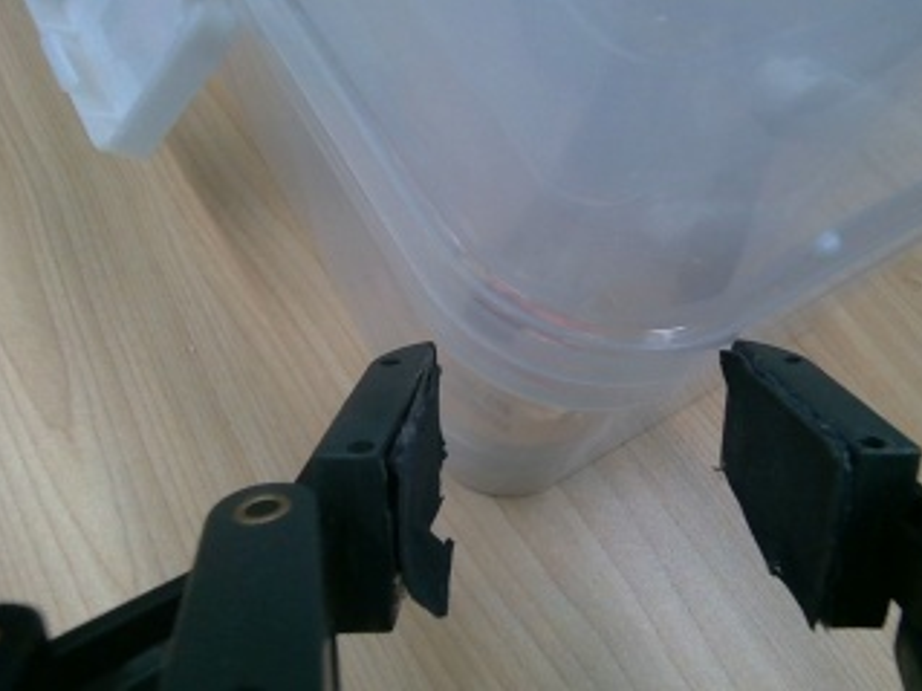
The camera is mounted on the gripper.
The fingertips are 89 millimetres off the table.
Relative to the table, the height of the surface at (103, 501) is 0 millimetres.
